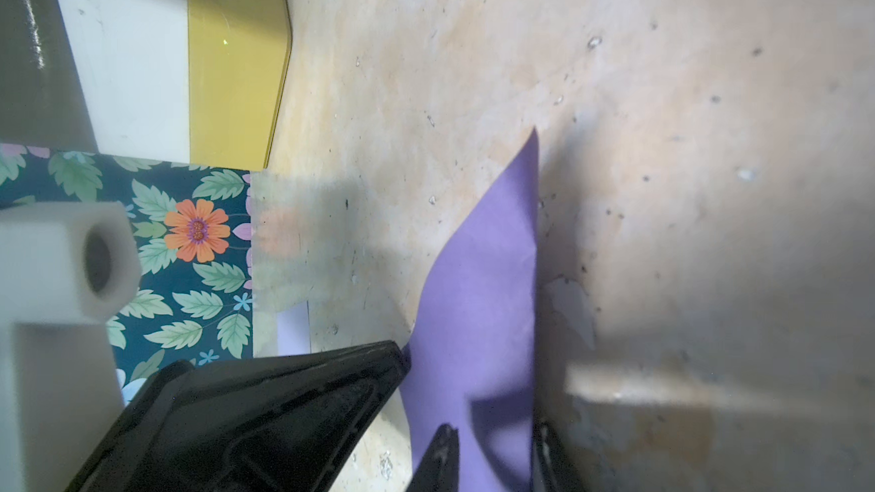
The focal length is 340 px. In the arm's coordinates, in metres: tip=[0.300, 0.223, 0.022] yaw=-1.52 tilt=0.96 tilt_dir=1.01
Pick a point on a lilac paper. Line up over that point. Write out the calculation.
Lilac paper: pixel (467, 386)
Spot straight below the gripper: (503, 434)
Offset right in the image ≈ -0.017 m
Offset up in the image ≈ 0.009 m
Image right, in the arm's axes = (cos(yaw), sin(yaw)) = (cos(-1.52), sin(-1.52)) = (0.051, -0.999)
Image up, in the arm's axes = (-sin(yaw), cos(yaw)) = (0.999, 0.051)
Move = offset right × image right + offset up × image up = -0.017 × (0.051, -0.999) + 0.009 × (0.999, 0.051) = (0.008, 0.017) m
New position = tip + move = (0.300, 0.223) + (0.008, 0.017) = (0.308, 0.240) m
Length of the move = √(0.008² + 0.017²) = 0.019 m
Lined up before the move (within 0.02 m)? 0.019 < 0.02, so yes
